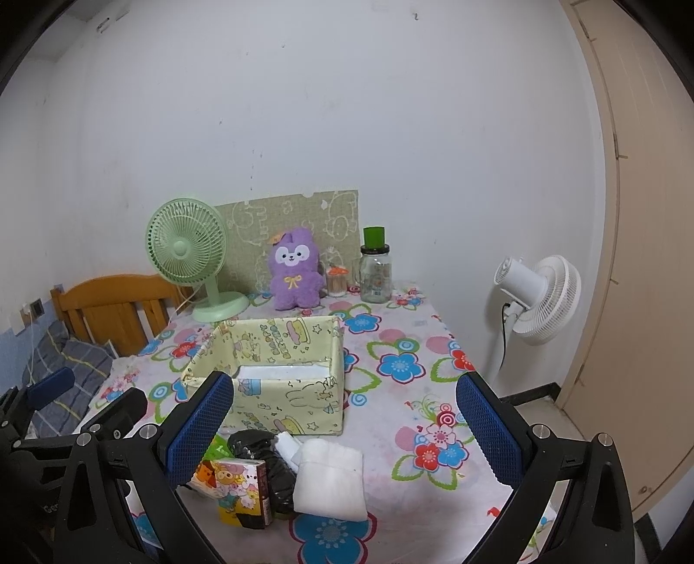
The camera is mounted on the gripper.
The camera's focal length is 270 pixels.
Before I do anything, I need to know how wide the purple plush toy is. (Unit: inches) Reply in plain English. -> 5.0 in, roughly.
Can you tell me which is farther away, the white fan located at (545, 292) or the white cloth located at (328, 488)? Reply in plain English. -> The white fan, it's more distant.
